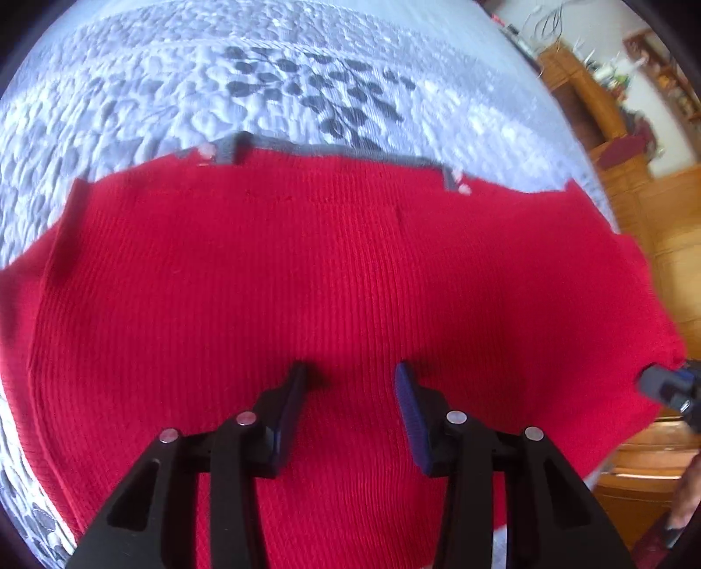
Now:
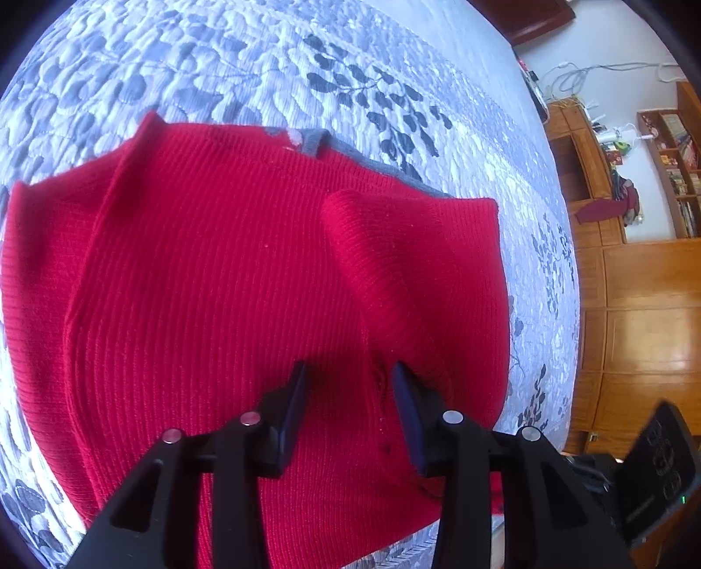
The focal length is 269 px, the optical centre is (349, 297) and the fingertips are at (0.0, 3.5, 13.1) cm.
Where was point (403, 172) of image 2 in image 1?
[354, 147]
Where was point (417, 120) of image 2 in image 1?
[367, 90]
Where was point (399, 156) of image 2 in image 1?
[348, 131]
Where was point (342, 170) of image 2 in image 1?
[269, 167]
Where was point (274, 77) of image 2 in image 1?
[190, 101]
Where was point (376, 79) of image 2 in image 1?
[310, 64]
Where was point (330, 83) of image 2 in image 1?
[254, 85]
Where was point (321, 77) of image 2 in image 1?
[243, 82]
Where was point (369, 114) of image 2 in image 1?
[303, 100]
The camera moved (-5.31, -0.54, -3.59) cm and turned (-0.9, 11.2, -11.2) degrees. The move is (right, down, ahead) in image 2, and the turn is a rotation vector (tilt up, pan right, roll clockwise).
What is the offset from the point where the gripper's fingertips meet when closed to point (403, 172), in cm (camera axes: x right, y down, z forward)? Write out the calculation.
In image 1: (354, 147)
Lens distortion: large, but it has little effect on this depth
Without the rotation = (354, 147) rotated by (0.9, -11.2, 11.2) degrees = (331, 139)
Disparity in x = 331 − 403 = -72 px
Pixels from centre = 331 − 349 = -18 px
Depth = (focal length × move right − pixels from centre × move ahead) / disparity = (269 × (-5.31) − (-18) × (-3.59)) / (-72) = (-1428.39 − 64.62) / (-72) = -1493.01 / (-72) = 20.7 cm
Right of the camera ≈ 4.5 cm
Down from the camera ≈ -10.6 cm
From the fingertips = (right, down, depth) − fingertips = (4.5, -10.6, 20.7) − (0.0, 3.5, 13.1) = (4.5, -14.1, 7.6) cm
Is that point where the fingertips would close? no
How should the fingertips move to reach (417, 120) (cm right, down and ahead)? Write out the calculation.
In image 1: (367, 90)
Lens distortion: large, but it has little effect on this depth
Without the rotation = (367, 90) rotated by (0.9, -11.2, 11.2) degrees = (355, 87)
Disparity in x = 355 − 417 = -62 px
Pixels from centre = 355 − 349 = 6 px
Depth = (focal length × move right − pixels from centre × move ahead) / disparity = (269 × (-5.31) − 6 × (-3.59)) / (-62) = (-1428.39 − (-21.54)) / (-62) = -1406.85 / (-62) = 22.7 cm
Right of the camera ≈ 7.0 cm
Down from the camera ≈ -18.2 cm
From the fingertips = (right, down, depth) − fingertips = (7.0, -18.2, 22.7) − (0.0, 3.5, 13.1) = (7.0, -21.7, 9.6) cm
Is that point where the fingertips would close? no
